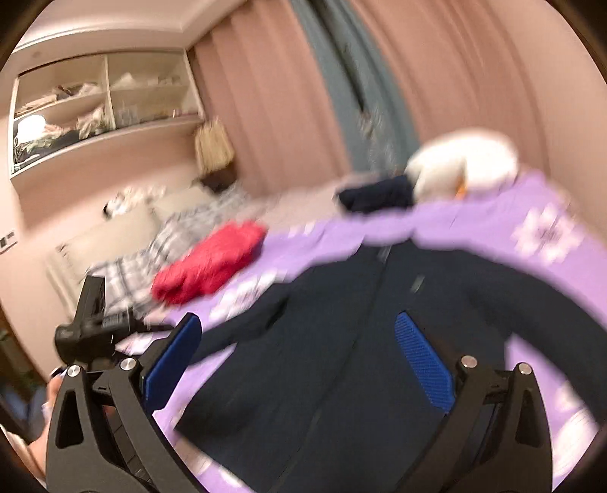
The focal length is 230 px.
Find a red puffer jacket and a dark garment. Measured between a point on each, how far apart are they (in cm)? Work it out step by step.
Red puffer jacket: pixel (232, 247), depth ≈ 93.0 cm
Dark garment: pixel (393, 192), depth ≈ 72.8 cm
Offset across the image ≈ 61.8 cm
Depth offset = 93.0 - 72.8 = 20.2 cm
Total distance = √(offset across the image² + depth offset²) = √(61.8² + 20.2²) = 65.0 cm
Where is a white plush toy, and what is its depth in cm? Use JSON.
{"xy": [473, 160], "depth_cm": 59.1}
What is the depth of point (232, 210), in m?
1.44
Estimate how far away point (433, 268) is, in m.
0.47
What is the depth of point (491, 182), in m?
0.56
